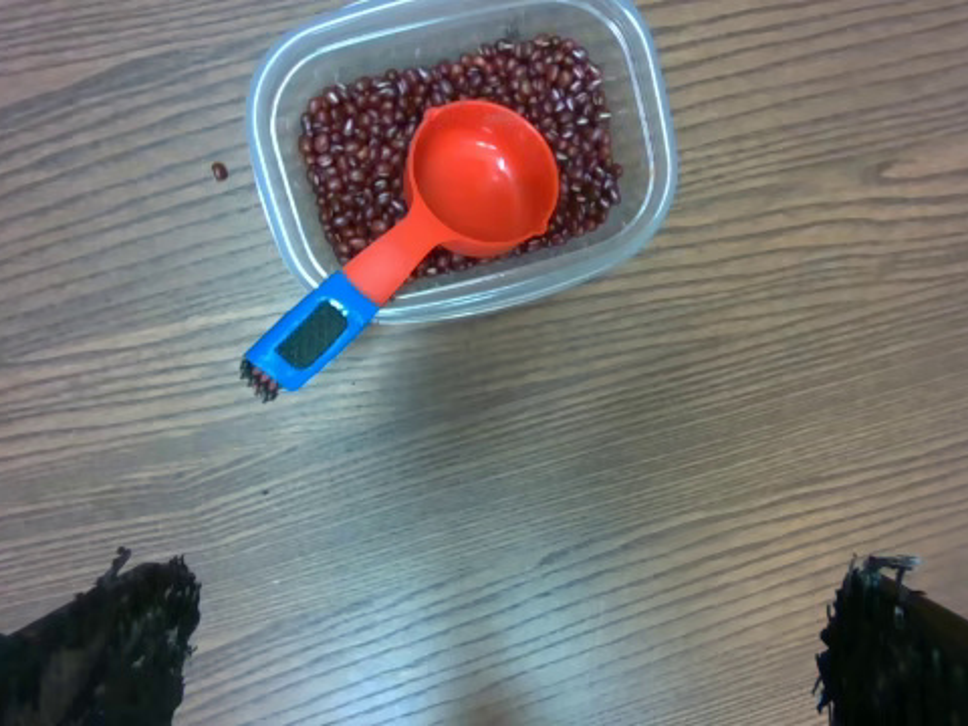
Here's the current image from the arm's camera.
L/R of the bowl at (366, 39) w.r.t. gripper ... left
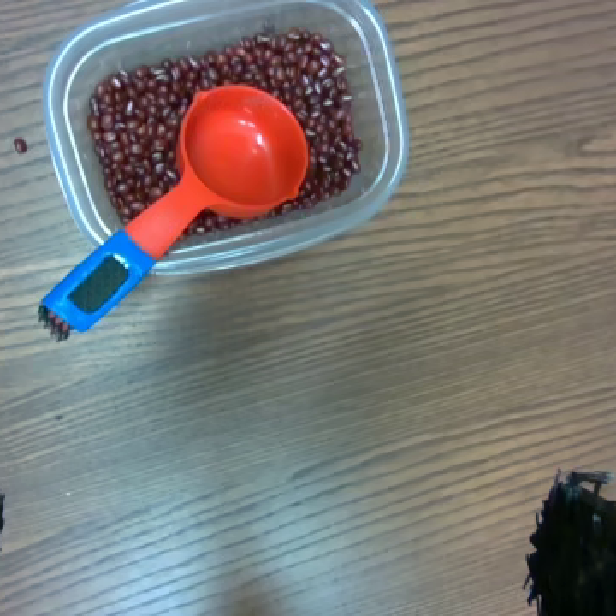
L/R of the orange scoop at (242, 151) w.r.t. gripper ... left
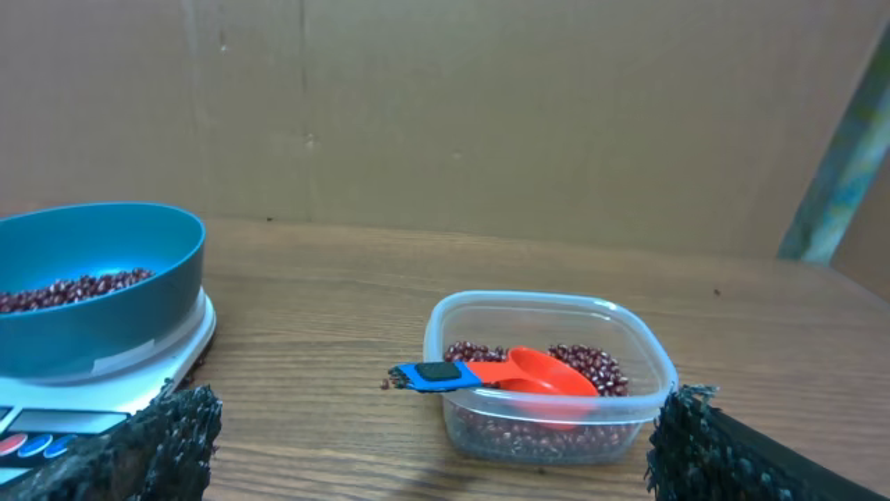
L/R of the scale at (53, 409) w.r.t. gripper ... left
